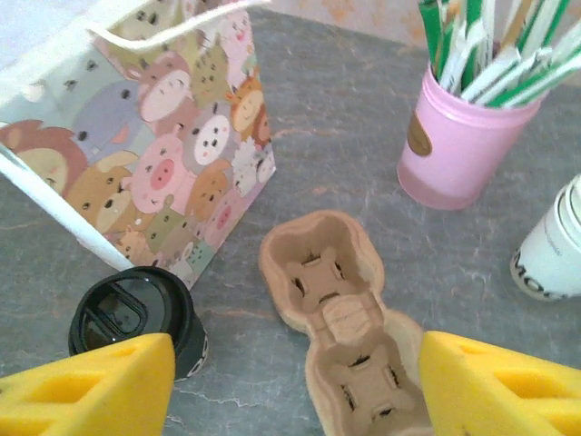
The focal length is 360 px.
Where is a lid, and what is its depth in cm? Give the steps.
Location: (136, 302)
Endpoints: (75, 313), (182, 303)
Size in the image = √((182 - 75)² + (313 - 303)²) = 107 px
Actual size ≈ 7.4 cm
Depth = focal length × actual size / size in the image = 360 × 7.4 / 107 = 24.9 cm
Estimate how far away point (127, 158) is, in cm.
23.4
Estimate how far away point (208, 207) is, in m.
0.35
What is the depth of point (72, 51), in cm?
17.7
